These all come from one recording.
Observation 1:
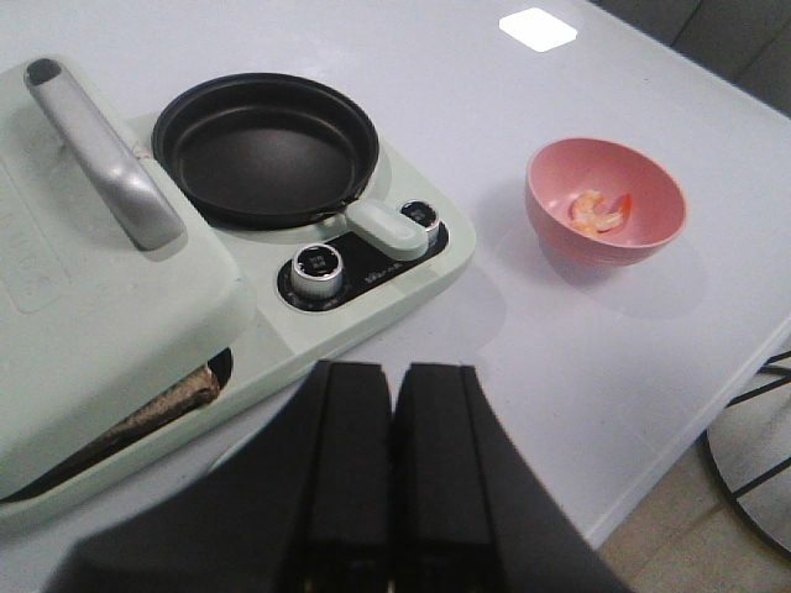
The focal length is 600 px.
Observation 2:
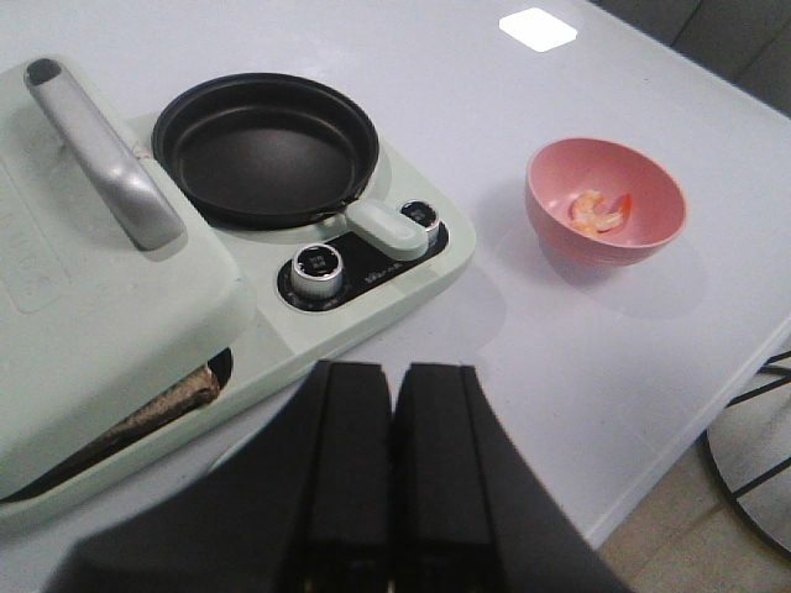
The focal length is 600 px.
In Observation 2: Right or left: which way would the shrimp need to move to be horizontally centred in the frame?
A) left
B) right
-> A)
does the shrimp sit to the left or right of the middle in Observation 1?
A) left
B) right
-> B)
